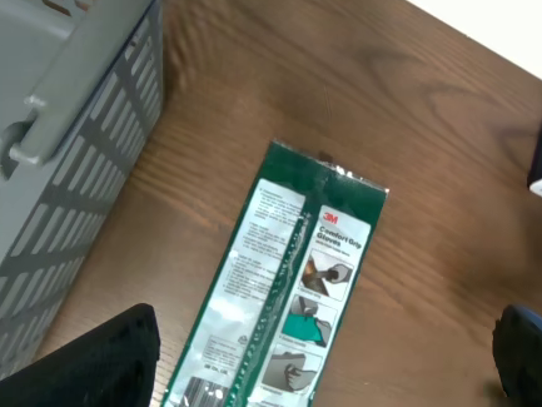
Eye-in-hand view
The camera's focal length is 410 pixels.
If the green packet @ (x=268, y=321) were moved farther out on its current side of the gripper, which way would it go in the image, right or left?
left
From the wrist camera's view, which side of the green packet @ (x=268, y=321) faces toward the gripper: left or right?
right
